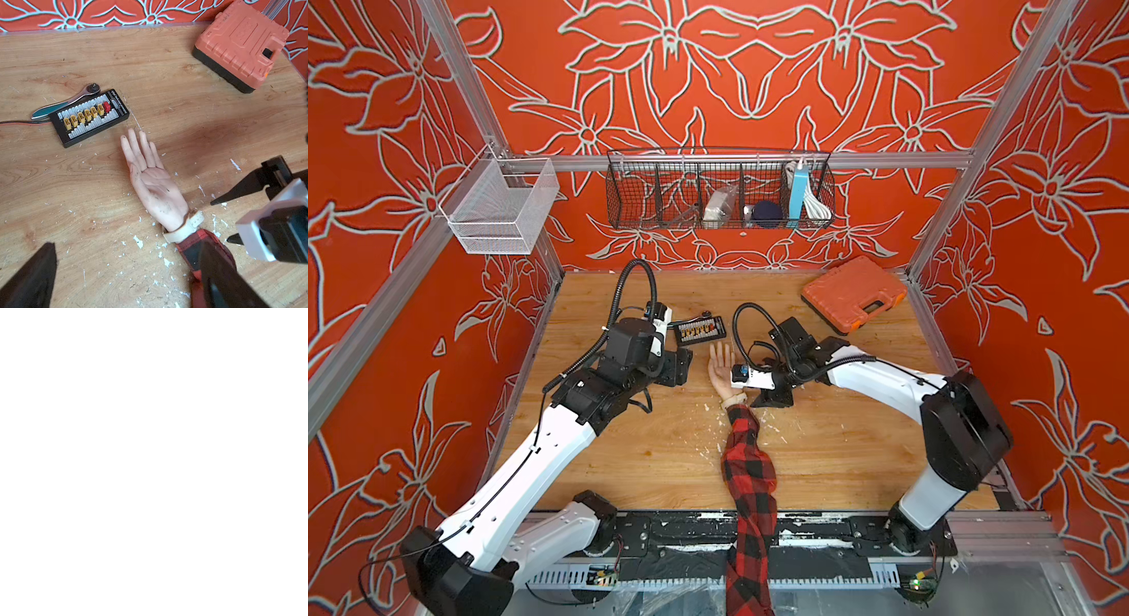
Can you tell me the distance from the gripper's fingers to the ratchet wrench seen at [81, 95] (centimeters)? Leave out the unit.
35.8
